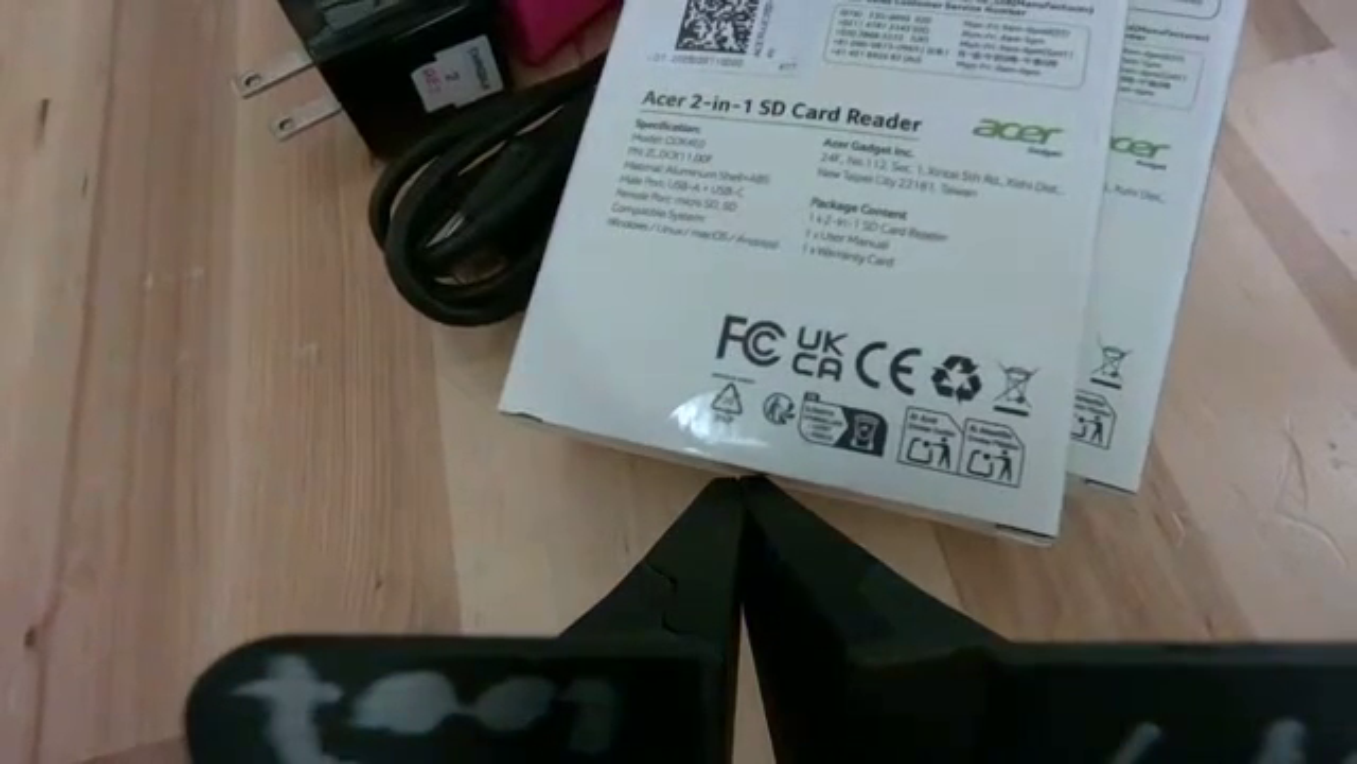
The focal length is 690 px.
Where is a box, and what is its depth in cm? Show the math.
Pixel: (802, 325)
Edge pixels: (565, 198), (1090, 271)
Apparent size = √((1090 − 565)² + (271 − 198)²) = 530 px
True size ≈ 8.1 cm
Depth = focal length × true size / apparent size = 690 × 8.1 / 530 = 10.5 cm
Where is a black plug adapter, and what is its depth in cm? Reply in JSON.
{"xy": [408, 56], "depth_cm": 14.3}
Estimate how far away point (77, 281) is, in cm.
15.8
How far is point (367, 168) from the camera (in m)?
0.167
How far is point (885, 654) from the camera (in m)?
0.055
